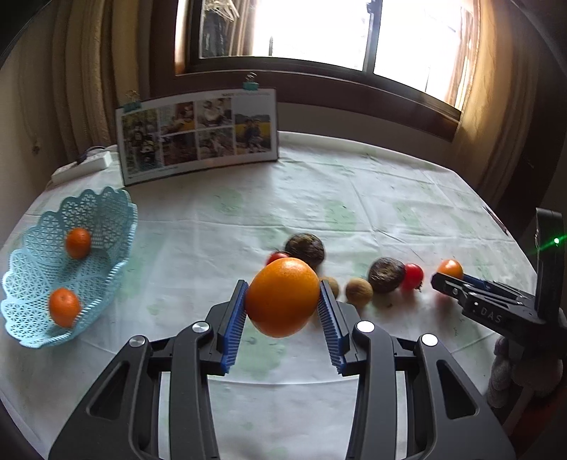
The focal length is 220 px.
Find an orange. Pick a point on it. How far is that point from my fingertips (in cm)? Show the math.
Where the fingertips would meet: at (281, 288), depth ≈ 13.1 cm
Orange: at (282, 296), depth ≈ 9.9 cm
Forward = object depth − fingertip depth = 9.9 − 13.1 = -3.2 cm
Right of the fingertips ≈ 0.1 cm
Down from the fingertips ≈ -0.5 cm
Straight-line distance = √(forward² + right² + down²) = √((-3.2)² + 0.1² + (-0.5)²) = 3.2 cm
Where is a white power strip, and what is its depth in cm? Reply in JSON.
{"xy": [101, 160], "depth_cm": 34.3}
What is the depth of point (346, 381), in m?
0.14
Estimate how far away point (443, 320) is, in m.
0.17
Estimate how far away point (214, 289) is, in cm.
18.9
